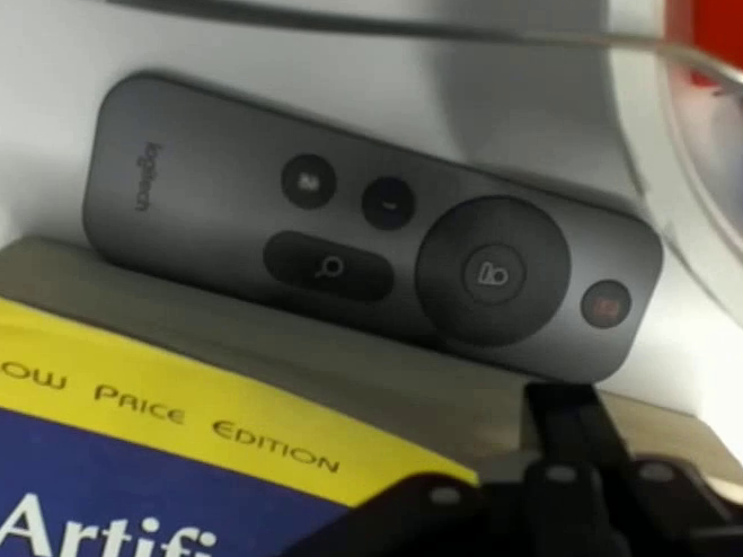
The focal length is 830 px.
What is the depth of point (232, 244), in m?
0.203
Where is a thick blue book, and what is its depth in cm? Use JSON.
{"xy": [138, 471], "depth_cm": 18.1}
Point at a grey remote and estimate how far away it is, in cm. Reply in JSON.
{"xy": [253, 204], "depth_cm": 19.9}
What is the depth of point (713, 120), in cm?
17.2
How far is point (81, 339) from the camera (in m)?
0.169
